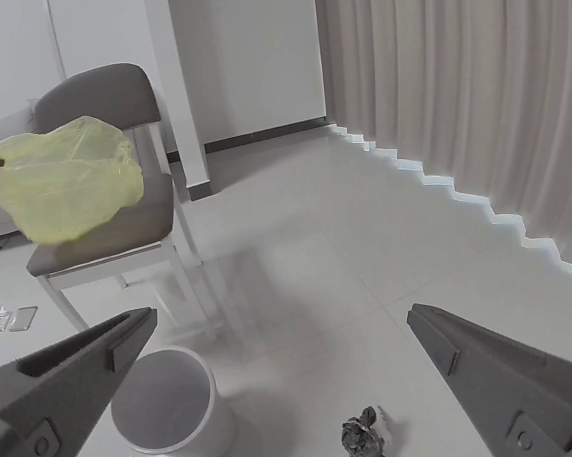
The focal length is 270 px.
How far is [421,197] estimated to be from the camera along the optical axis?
1.282m

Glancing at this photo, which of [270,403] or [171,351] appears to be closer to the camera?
[171,351]

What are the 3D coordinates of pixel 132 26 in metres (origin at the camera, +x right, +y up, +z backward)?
(-1.080, 1.352, -1.405)

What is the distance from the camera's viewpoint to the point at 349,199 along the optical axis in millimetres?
1356

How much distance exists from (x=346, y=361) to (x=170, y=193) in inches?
26.05

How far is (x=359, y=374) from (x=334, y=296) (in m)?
0.276

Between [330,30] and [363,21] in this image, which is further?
[330,30]

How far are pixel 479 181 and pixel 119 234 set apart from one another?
1.391m

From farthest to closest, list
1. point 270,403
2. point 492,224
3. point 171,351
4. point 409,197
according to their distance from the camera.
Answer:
point 409,197
point 492,224
point 270,403
point 171,351

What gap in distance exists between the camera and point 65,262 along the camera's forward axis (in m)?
0.509

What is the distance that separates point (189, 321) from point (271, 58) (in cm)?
190.3

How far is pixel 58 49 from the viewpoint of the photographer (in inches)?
52.07

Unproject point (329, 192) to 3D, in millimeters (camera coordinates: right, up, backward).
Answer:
(234, 189, -1442)

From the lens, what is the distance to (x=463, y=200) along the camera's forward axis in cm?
120.5

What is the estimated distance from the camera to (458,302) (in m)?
0.800

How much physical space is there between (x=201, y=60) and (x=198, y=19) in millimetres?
308

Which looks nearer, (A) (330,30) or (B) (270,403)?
(B) (270,403)

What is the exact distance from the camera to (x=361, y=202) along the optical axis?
132.7cm

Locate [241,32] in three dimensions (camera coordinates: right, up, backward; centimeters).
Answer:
(-33.2, 143.7, -168.6)

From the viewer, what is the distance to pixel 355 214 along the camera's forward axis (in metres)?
1.254

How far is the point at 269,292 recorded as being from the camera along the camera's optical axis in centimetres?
96.7

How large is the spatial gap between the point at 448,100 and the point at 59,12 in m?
2.550

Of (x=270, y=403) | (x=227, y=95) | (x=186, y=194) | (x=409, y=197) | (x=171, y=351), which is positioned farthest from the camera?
(x=227, y=95)
